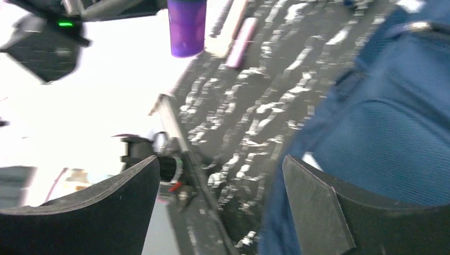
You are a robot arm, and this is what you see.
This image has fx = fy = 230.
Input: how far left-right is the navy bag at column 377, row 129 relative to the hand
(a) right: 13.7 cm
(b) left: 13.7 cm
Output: a
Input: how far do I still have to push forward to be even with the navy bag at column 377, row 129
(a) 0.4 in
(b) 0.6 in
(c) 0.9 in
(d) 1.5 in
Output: d
